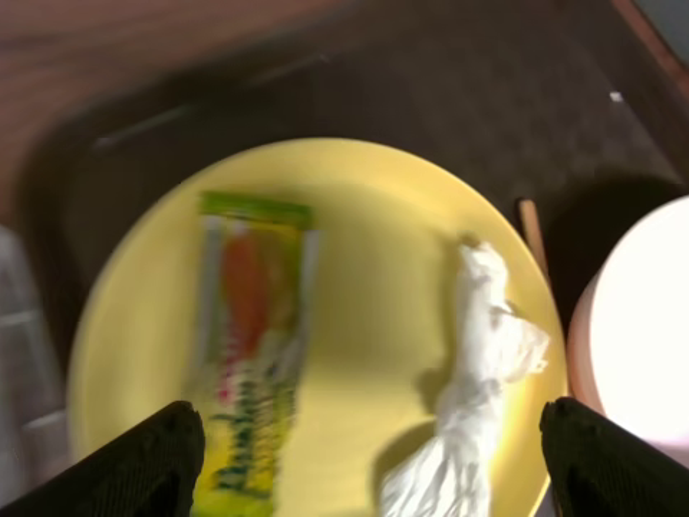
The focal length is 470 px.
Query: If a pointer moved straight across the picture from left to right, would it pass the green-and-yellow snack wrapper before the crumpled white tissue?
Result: yes
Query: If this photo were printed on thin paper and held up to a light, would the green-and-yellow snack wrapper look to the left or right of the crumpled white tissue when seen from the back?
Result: right
